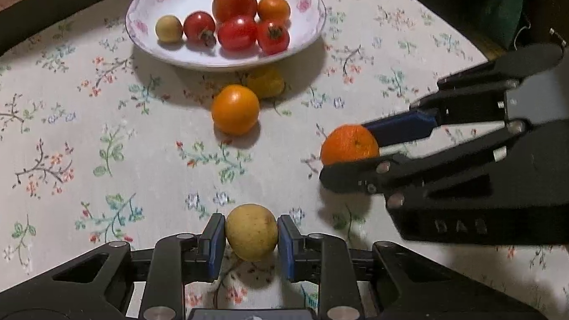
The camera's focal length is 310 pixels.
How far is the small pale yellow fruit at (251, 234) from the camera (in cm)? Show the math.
True size ≈ 3.0 cm
Edges: (248, 203), (255, 262)
Size in pixels = sqrt((255 - 248)^2 + (262 - 203)^2) = 59 px
Depth = focal length * true size / size in pixels = 310 * 3.0 / 59 = 15.8 cm
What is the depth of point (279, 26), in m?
0.231
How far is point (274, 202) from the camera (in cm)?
19.5
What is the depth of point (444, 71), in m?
0.277
